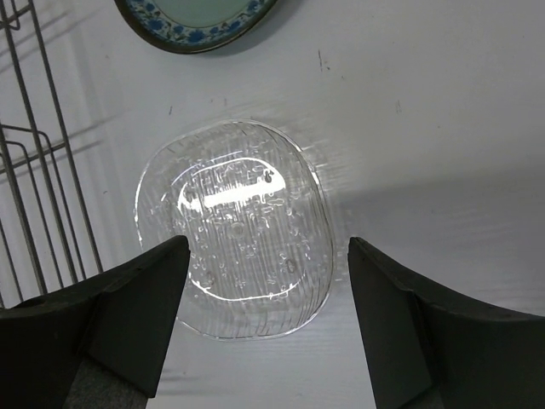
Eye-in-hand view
Input: Spatially speaking, is the teal plate at (179, 25) on the right-hand side of the gripper?
Output: No
Input: Is the gripper to the right or left of the rack at (38, 217) in the image?
Output: Right
Input: Should the teal plate at (179, 25) go down or up in the frame in order to reach the rack at (38, 217)?
Output: Down
Input: Say the robot moves its gripper 30 centimeters forward in the direction it's pointing. Would the fingertips end up past where they'd be level with the teal plate at (179, 25)?
Output: Yes
